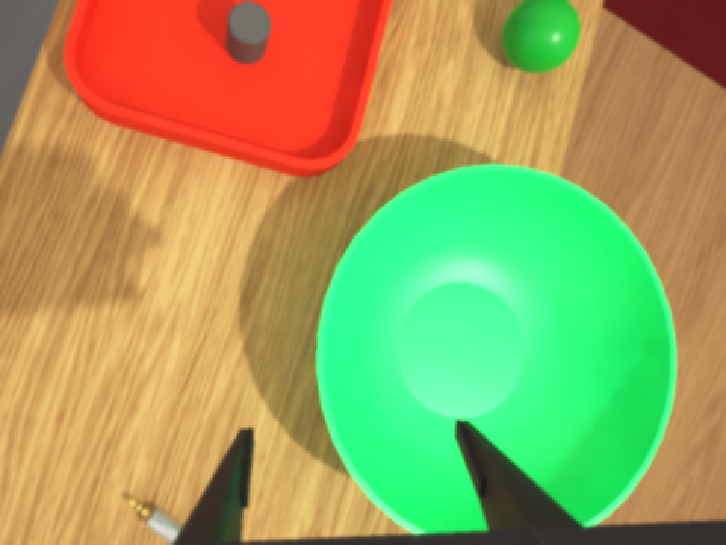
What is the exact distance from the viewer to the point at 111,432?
302 millimetres

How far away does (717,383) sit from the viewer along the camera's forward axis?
398mm

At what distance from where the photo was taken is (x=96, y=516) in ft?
0.977

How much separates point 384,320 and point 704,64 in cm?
67.4

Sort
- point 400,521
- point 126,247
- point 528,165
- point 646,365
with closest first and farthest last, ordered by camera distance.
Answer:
point 400,521
point 126,247
point 646,365
point 528,165

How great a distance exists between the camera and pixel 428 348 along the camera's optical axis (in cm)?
34.6

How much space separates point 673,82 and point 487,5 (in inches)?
5.27

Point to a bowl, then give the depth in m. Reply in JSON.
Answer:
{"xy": [495, 347], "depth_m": 0.356}

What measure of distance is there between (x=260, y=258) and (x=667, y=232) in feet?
0.843

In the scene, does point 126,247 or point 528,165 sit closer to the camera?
point 126,247

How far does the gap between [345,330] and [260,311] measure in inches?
1.92

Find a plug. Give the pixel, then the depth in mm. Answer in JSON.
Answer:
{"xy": [158, 521], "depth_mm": 296}

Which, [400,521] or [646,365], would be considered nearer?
[400,521]

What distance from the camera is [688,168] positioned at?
0.404 meters

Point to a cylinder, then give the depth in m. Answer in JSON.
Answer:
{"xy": [248, 32], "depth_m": 0.304}

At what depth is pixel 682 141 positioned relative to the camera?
0.405 m

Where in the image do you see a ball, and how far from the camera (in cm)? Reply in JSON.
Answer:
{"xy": [540, 35], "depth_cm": 33.9}

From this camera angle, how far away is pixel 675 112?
0.405 m

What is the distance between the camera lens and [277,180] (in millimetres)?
334

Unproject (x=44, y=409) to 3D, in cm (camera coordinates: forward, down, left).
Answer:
(29.5, 6.9, 16.0)

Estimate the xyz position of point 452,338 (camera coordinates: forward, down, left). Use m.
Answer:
(0.350, 0.037, -0.051)
